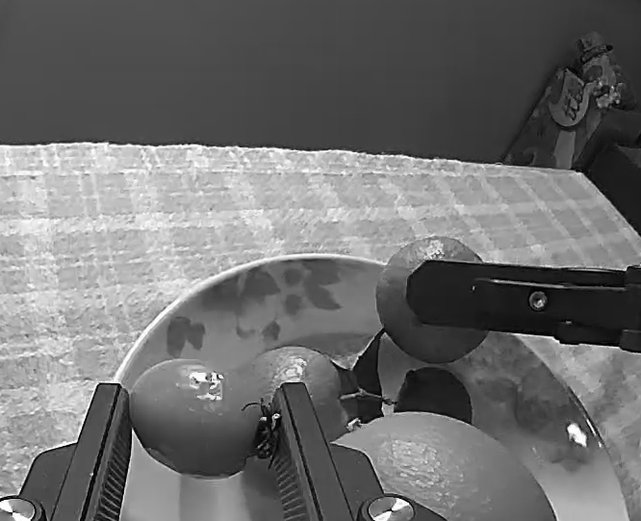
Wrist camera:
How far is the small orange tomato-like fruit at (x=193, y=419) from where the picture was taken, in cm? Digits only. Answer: 10.8
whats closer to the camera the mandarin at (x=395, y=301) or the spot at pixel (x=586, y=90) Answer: mandarin at (x=395, y=301)
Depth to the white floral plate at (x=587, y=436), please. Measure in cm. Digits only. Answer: 20.2
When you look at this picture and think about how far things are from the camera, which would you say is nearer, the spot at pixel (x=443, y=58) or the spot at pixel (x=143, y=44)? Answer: spot at pixel (x=143, y=44)
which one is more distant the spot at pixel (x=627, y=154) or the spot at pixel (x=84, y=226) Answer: spot at pixel (x=627, y=154)
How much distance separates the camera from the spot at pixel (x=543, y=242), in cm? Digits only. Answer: 37.0
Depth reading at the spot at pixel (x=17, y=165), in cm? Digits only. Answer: 23.1
